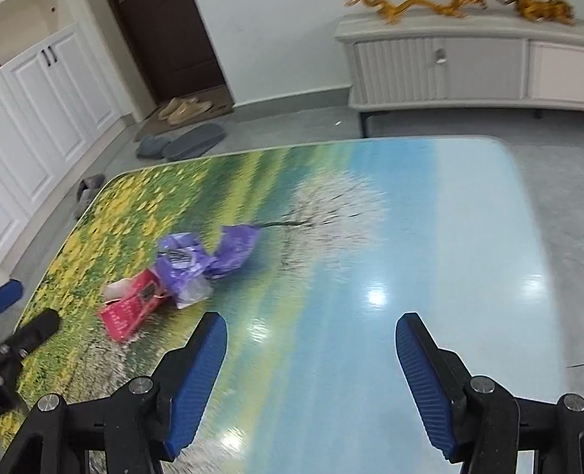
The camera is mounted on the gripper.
Prompt: Can you tell how far the point at <72, 184> is from the camera? (in cm)
Response: About 180.8cm.

Prompt: What distance is the point at <429, 340> from the camera at? (in cm)
Response: About 9.3cm.

Prompt: Please tell me whether the point at <414, 236> or the point at <106, 136> is farther from the camera.
Response: The point at <106, 136>.

Prompt: Camera distance of the point at <96, 227>? (in cm)
Response: About 42.1cm.

Prompt: Range to the point at <403, 206>? (in cm)
Response: About 28.1cm.

Prompt: Quick one: depth of the point at <282, 17>? (in cm)
Response: About 116.5cm.

Prompt: How far is it from the point at <106, 136> over to the point at <72, 184>? (in cm)
Response: About 45.6cm.

